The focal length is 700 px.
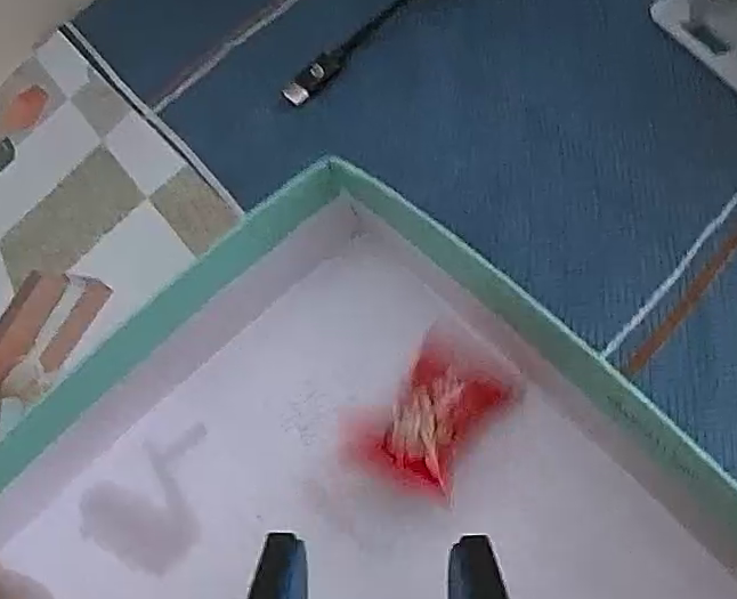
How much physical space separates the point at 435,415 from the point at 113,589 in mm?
103

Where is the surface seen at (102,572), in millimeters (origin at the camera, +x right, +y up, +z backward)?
(-77, -77, -180)

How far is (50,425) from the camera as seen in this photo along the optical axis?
18.9 centimetres

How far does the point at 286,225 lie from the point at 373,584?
3.94 inches

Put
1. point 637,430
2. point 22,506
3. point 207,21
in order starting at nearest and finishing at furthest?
1. point 637,430
2. point 22,506
3. point 207,21

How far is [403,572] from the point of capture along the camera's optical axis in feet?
0.506

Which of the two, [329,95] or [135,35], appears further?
[135,35]

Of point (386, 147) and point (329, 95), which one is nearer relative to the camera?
point (386, 147)

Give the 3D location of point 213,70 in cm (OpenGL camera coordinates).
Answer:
(-6.8, 10.3, -29.6)

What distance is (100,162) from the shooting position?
0.940 feet

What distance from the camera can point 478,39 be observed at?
25.1 centimetres

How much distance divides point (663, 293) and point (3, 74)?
0.382m

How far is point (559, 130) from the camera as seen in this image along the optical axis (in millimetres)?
215

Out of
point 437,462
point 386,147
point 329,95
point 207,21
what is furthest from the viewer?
point 207,21

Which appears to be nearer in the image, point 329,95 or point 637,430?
point 637,430

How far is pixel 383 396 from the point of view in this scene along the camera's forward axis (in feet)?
0.593

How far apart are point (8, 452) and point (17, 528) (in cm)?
3.1

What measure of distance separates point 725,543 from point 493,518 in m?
0.054

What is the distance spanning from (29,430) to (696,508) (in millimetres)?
177

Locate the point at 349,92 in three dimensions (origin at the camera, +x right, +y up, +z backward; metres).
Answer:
(-0.007, 0.078, -0.256)

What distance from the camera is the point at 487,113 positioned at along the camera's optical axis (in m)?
0.228

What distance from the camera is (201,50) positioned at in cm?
31.0

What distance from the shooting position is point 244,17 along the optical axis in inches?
12.37
